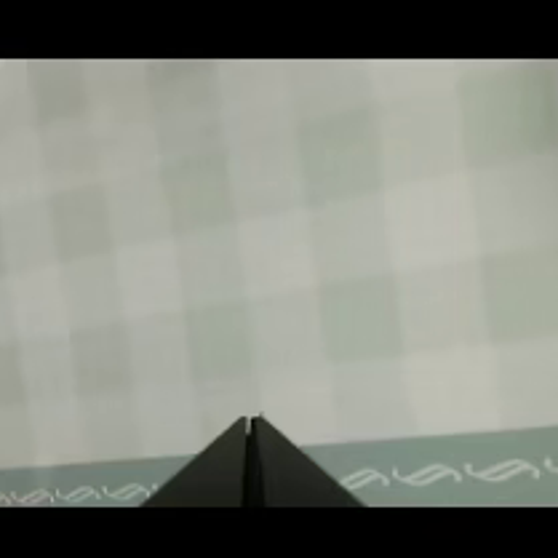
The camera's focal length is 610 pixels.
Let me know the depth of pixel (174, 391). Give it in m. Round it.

0.35 m

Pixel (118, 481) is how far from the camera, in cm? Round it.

37 cm

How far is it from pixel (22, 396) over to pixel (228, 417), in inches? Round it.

6 in

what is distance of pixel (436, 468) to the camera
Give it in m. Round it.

0.31 m

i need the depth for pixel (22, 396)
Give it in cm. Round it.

39 cm

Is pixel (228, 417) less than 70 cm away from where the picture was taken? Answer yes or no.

Yes

